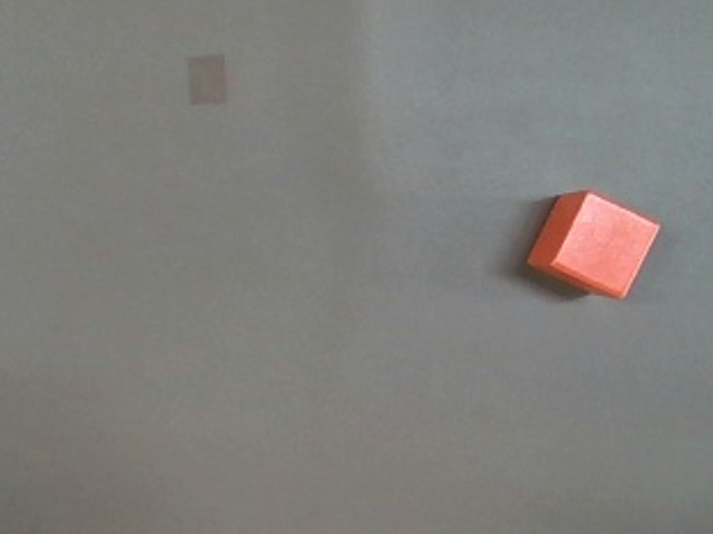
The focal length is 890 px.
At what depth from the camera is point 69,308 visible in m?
0.555

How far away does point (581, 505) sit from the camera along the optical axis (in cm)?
60.5

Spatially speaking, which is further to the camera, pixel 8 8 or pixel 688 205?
pixel 688 205

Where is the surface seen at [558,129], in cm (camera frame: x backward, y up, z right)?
(-59.6, 8.5, 12.5)

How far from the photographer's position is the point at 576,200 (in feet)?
1.846

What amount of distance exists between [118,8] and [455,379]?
0.320 meters

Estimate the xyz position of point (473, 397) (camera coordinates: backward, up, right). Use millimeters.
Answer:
(-593, -86, 75)

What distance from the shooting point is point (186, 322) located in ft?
1.857

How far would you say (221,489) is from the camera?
57.1 cm

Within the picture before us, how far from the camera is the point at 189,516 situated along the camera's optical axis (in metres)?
0.569

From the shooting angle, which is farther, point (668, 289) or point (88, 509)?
point (668, 289)

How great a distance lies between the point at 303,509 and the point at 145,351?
0.148m

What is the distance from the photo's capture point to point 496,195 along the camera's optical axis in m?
0.592

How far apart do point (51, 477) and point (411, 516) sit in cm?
24.0

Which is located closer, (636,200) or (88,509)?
(88,509)

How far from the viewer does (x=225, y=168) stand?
0.567m

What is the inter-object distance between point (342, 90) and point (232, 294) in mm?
146

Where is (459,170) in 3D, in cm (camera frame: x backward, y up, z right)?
(-58.8, 6.0, 6.3)

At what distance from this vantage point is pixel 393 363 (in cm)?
58.5

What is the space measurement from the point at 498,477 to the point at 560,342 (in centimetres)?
9.7

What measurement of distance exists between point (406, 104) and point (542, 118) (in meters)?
0.086
